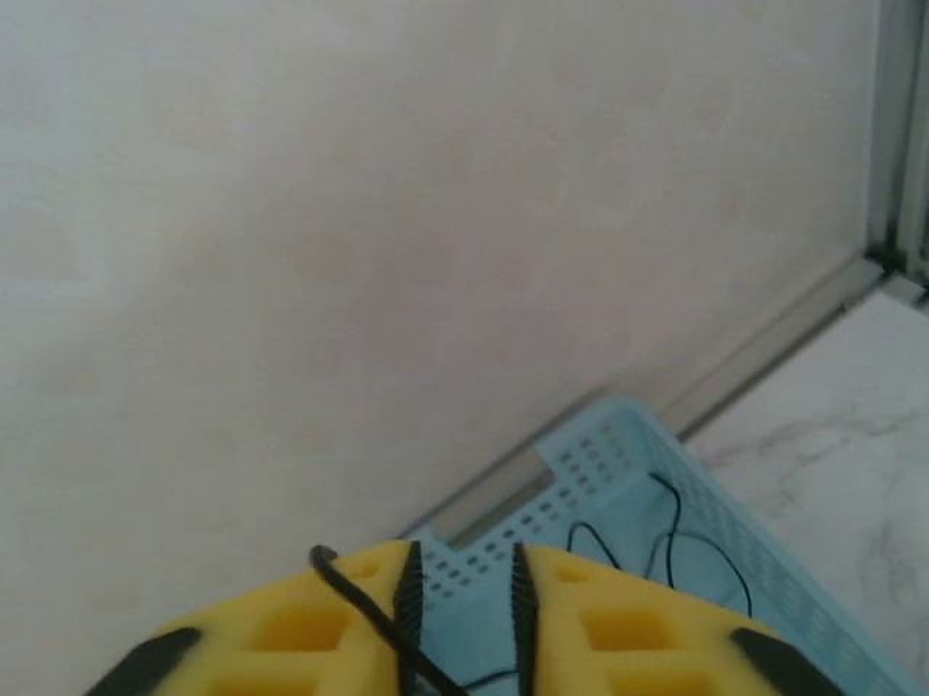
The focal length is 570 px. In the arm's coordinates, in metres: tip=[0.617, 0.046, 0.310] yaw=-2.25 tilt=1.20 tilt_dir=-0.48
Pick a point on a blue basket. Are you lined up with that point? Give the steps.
Blue basket: pixel (726, 537)
Going straight down, the gripper lands: below the picture
Gap right in the picture ≈ 0.027 m
Gap up in the picture ≈ 0.092 m
Picture right, in the arm's axes = (cos(yaw), sin(yaw)) = (cos(-2.25), sin(-2.25)) = (-0.628, -0.778)
Picture up, in the arm's axes = (-sin(yaw), cos(yaw)) = (0.778, -0.628)
Move = gap right · picture right + gap up · picture up = 0.027 · (-0.628, -0.778) + 0.092 · (0.778, -0.628) = (0.055, -0.079) m
New position = tip + move = (0.617, 0.046) + (0.055, -0.079) = (0.672, -0.033) m
Length of the move = √(0.055² + (-0.079)²) = 0.096 m
Lined up (within 0.02 m)? 0.096 ≥ 0.02, so no
